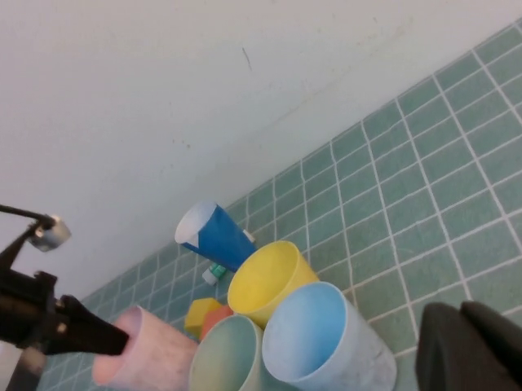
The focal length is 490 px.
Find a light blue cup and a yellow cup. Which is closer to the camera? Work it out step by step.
Light blue cup: at (320, 345), depth ≈ 40.1 cm
Yellow cup: at (276, 269), depth ≈ 46.8 cm
Compare the depths: 40.1 < 46.8
Closer to the camera: light blue cup
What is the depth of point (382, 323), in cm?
42.5
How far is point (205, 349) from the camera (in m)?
0.426
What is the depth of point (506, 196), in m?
0.418
